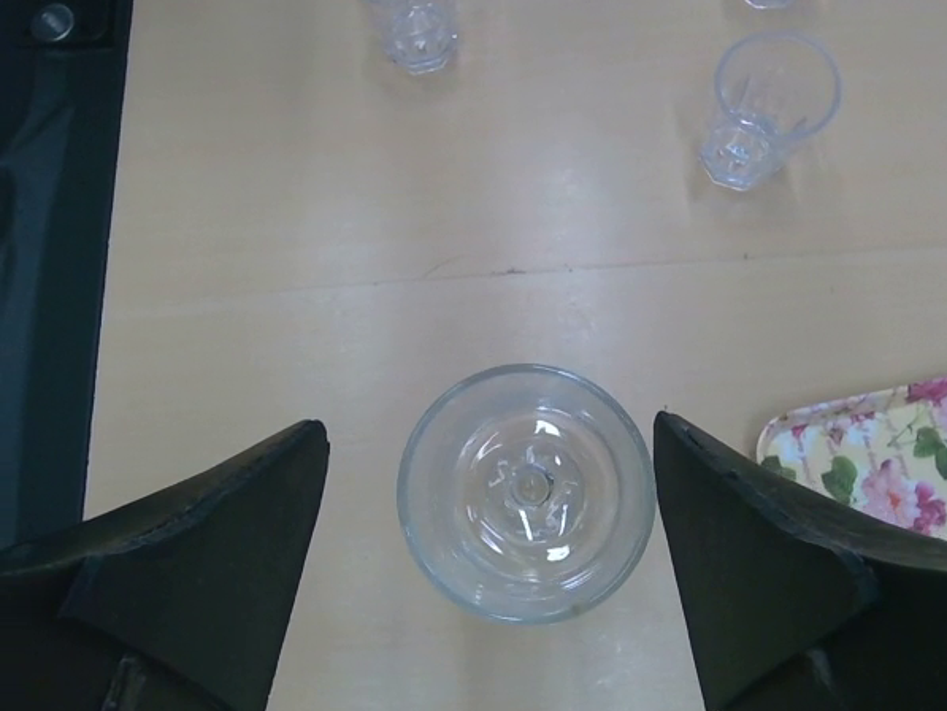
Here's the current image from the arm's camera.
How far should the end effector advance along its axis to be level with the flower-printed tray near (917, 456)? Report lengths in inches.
4 in

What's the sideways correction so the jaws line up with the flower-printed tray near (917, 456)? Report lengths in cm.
right: 23 cm

